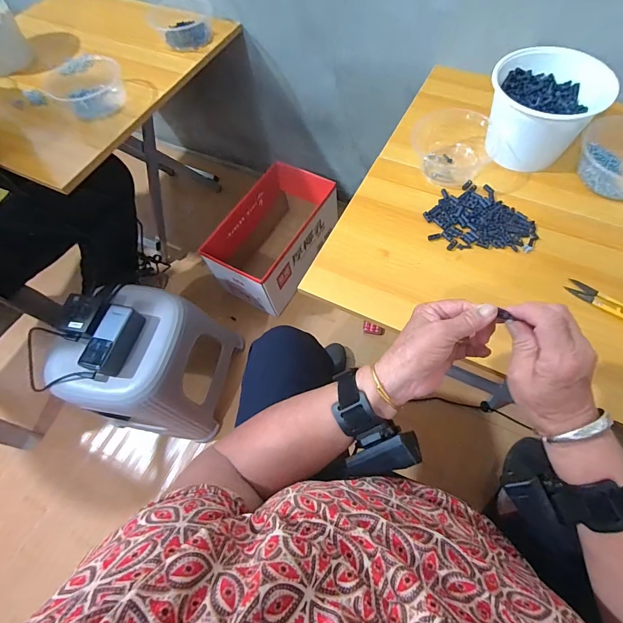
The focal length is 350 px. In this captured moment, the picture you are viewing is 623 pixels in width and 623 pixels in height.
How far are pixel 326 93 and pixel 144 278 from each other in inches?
27.35

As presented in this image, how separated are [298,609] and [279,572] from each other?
0.76 inches

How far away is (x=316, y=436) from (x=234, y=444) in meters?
0.078

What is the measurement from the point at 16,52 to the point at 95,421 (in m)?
0.878

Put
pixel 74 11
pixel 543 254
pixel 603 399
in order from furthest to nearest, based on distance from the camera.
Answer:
pixel 74 11 → pixel 543 254 → pixel 603 399

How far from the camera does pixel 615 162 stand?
1.629 ft

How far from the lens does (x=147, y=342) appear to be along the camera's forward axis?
2.287ft

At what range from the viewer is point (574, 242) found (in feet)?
1.534

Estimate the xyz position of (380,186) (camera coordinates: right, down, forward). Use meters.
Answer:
(0.116, -0.204, 0.555)

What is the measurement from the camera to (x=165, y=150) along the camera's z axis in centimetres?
140.9

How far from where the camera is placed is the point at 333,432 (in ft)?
1.058

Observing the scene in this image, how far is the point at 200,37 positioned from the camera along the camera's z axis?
0.799m

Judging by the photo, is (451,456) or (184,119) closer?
(451,456)

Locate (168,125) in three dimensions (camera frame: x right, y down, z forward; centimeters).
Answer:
(-51.6, -68.3, 131.1)

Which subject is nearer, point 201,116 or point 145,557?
point 145,557

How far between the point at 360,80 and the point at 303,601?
0.924 m

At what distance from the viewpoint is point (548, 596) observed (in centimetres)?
22.7

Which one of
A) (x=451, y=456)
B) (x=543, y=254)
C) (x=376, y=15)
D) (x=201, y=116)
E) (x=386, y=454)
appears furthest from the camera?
(x=201, y=116)

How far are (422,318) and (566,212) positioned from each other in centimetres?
36.5

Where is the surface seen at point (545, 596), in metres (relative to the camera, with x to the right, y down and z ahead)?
(0.160, 0.193, 0.225)

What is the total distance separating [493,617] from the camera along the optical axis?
0.665ft

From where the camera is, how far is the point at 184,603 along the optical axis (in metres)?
0.178

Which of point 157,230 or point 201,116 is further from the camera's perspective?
point 201,116
